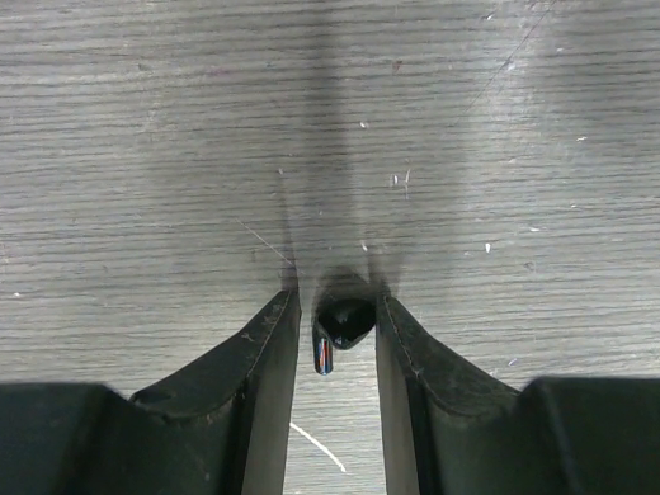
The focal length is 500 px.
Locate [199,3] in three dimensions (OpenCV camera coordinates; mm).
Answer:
(-27, -51, 103)

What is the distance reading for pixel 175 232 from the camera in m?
0.136

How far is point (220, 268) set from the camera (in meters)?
0.143

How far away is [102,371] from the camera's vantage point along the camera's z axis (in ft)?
0.552

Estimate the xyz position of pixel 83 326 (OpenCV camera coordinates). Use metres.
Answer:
(-0.077, 0.025, 0.157)

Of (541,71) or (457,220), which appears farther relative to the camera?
(457,220)

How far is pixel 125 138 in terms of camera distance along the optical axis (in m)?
0.121

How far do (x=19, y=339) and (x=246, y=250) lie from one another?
0.084 m

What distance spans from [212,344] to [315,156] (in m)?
0.074

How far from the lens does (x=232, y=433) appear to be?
0.061 m

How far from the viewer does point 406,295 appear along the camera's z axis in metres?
0.148

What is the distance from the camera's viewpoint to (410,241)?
137 mm

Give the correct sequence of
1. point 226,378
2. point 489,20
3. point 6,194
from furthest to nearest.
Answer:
point 6,194
point 489,20
point 226,378

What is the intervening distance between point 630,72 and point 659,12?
0.013 metres

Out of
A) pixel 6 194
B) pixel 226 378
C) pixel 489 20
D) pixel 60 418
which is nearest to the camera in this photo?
pixel 60 418

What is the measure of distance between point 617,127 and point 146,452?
4.81 inches

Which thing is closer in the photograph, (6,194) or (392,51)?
(392,51)

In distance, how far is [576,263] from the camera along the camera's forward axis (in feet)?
0.463

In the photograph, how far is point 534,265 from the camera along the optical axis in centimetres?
14.2

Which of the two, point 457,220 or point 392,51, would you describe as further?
point 457,220

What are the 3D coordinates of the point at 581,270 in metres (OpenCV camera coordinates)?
(0.073, 0.007, 0.143)

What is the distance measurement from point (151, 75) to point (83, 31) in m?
0.016

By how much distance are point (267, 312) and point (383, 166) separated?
0.046 m
